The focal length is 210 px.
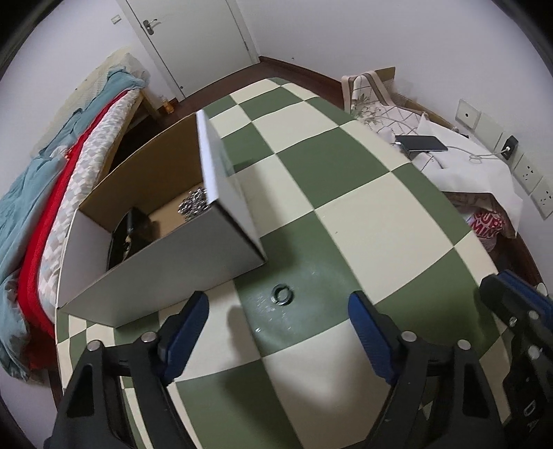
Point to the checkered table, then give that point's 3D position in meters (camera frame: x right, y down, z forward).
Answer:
(345, 214), at (0.049, -0.007, 0.147)

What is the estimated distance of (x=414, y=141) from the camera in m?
0.457

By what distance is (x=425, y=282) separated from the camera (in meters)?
0.107

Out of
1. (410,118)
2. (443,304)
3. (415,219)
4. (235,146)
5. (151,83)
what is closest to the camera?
(443,304)

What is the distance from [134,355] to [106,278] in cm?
6.4

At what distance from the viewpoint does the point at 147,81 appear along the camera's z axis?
4.627 feet

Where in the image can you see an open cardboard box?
(165, 242)

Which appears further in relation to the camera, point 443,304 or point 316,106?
point 316,106

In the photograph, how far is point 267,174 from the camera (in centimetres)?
18.9

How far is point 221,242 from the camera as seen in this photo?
4.29 inches

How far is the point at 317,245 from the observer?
0.465 ft

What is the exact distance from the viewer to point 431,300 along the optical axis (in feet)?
0.329

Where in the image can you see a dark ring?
(282, 294)

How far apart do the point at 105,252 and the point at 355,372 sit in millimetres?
261

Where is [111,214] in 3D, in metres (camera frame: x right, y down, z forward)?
(-0.185, -0.014, 0.186)

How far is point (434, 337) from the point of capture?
0.289 feet

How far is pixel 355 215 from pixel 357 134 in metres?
0.096

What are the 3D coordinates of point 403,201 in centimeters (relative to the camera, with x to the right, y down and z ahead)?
(9.5, -1.8, 13.9)

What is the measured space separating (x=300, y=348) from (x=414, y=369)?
0.244ft
